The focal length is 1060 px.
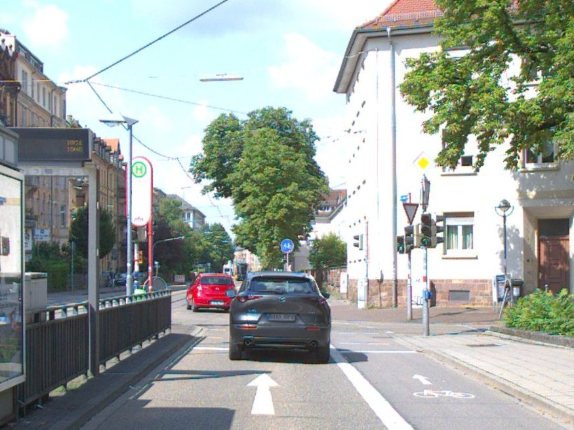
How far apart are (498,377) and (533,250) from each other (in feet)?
82.0

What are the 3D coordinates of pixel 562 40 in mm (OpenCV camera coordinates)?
(7674, -4604, 29622)

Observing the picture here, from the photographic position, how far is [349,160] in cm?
5107

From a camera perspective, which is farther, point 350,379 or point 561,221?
point 561,221

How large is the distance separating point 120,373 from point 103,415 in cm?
376

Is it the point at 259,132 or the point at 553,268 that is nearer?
the point at 553,268

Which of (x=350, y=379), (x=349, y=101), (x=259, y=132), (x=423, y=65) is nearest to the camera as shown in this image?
(x=350, y=379)

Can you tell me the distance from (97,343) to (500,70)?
68.7ft

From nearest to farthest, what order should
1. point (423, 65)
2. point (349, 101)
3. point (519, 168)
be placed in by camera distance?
point (423, 65) → point (519, 168) → point (349, 101)

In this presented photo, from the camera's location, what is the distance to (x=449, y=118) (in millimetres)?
35554

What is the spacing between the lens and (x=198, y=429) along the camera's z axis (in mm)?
10185

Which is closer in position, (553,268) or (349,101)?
(553,268)

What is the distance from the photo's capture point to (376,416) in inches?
446

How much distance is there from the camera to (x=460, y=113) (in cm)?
3328

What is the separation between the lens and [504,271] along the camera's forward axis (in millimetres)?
39118

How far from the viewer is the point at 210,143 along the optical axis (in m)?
78.4

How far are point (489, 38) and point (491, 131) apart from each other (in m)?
3.25

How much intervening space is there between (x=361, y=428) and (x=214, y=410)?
197 cm

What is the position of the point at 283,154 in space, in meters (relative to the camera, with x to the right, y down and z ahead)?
(-0.26, -3.80, 70.16)

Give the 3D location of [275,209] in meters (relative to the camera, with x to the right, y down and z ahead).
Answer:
(-0.72, -0.33, 68.82)

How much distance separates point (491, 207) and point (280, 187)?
31321 millimetres

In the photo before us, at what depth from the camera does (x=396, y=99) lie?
4091cm

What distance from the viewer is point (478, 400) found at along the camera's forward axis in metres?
13.0
